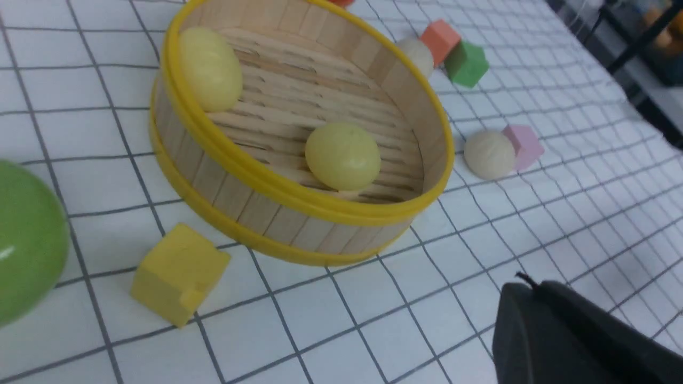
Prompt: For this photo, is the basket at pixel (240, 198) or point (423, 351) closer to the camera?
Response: The basket at pixel (240, 198).

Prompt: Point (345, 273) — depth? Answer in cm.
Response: 34.0 cm.

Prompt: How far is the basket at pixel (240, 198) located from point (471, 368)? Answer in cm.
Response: 20.6 cm.

